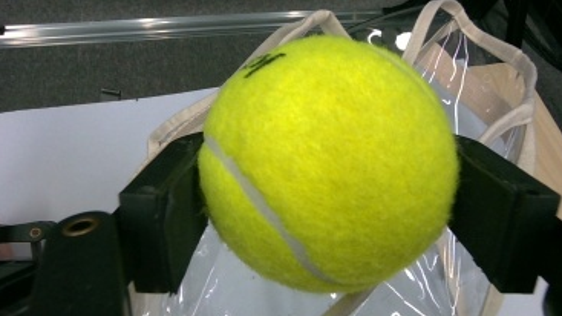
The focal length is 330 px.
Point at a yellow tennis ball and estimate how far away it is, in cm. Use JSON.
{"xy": [330, 161], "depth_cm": 6.6}
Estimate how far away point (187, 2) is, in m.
1.20
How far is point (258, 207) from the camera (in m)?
0.07
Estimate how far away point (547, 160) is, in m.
0.38
